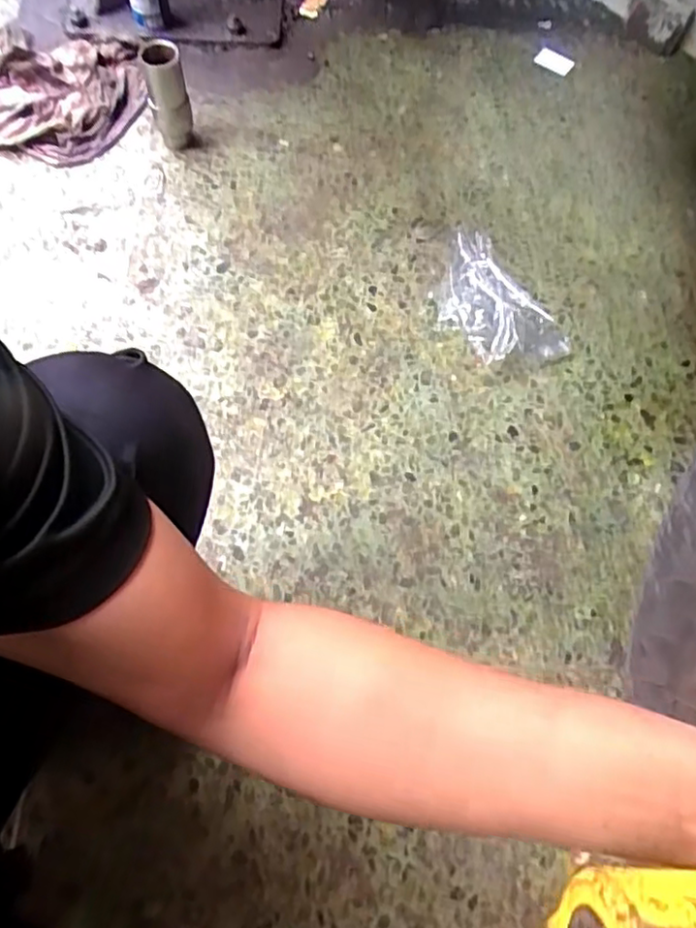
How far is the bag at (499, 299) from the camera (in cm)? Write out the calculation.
Edge pixels: (456, 229), (561, 358)
Real span ≈ 23.8 cm
Span in pixels = √((561 - 456)² + (358 - 229)²) = 166 px
Focal length ≈ 650 px
Distance from the camera = focal length × real span / span in pixels = 650 × 23.8 / 166 = 93.2 cm
